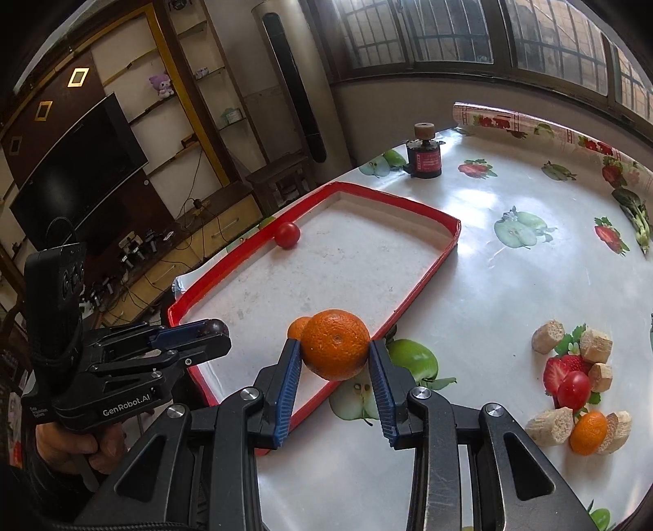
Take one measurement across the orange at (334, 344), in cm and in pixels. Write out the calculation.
Real size ≈ 3.4 cm
Opposite edges: (330, 380), (339, 309)
Size in the image = √((339 - 330)² + (380 - 309)²) = 72 px
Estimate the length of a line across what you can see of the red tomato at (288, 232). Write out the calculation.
Real size ≈ 3.3 cm
Opposite edges: (280, 246), (294, 224)
Size in the image = √((294 - 280)² + (246 - 224)²) = 26 px
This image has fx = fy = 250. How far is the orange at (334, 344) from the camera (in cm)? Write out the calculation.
Distance = focal length · real size / size in the image = 250 · 3.4 / 72 = 11.8 cm
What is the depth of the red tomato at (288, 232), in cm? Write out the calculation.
Distance = focal length · real size / size in the image = 250 · 3.3 / 26 = 31.7 cm
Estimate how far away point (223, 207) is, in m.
1.61
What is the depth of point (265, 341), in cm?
23.4
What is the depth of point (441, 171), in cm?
37.5
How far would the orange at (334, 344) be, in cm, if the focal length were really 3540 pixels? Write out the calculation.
Distance = focal length · real size / size in the image = 3540 · 3.4 / 72 = 167.2 cm
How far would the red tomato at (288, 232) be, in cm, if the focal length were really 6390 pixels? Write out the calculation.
Distance = focal length · real size / size in the image = 6390 · 3.3 / 26 = 811.0 cm
